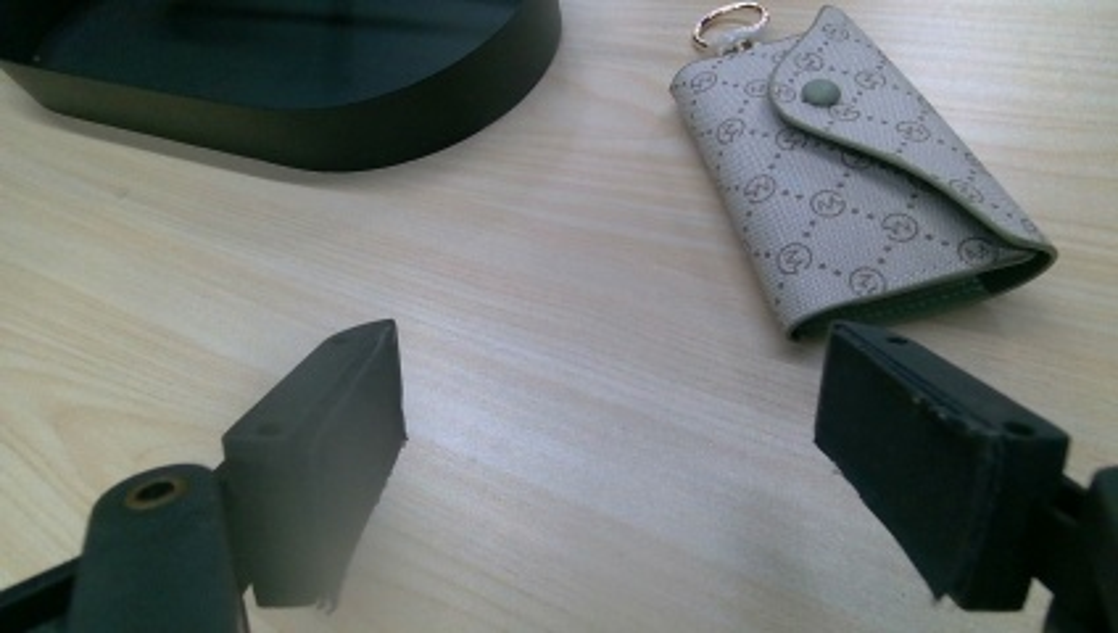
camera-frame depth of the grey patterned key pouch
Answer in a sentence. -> In camera coordinates, the grey patterned key pouch has a depth of 142 mm.
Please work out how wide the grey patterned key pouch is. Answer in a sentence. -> A gripper closing on the grey patterned key pouch needs an opening of about 60 mm.
